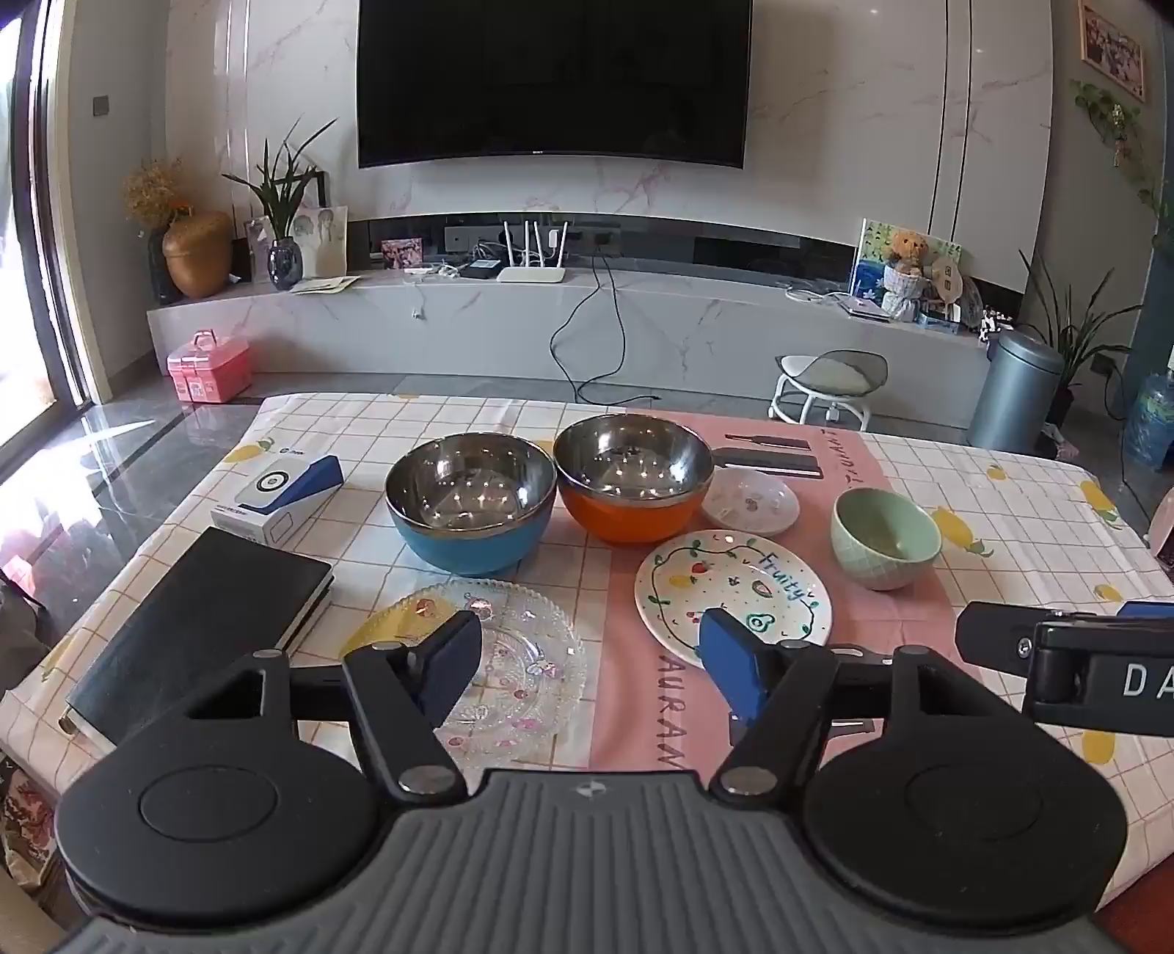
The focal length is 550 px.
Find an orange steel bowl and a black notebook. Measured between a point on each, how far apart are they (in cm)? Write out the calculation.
Orange steel bowl: pixel (633, 478), depth ~ 43.6 cm
Black notebook: pixel (199, 624), depth ~ 29.9 cm
Difference in the image plane ~ 32.0 cm
Depth difference = 43.6 - 29.9 = 13.7 cm
Distance = sqrt(difference in the image plane**2 + depth difference**2) = sqrt(32.0**2 + 13.7**2) = 34.8 cm
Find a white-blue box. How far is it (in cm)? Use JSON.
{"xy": [279, 500], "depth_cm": 41.0}
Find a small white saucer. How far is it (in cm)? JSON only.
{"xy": [750, 500], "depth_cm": 48.0}
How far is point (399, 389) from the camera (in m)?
1.557
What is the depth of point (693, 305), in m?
1.441
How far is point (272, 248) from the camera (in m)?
1.500
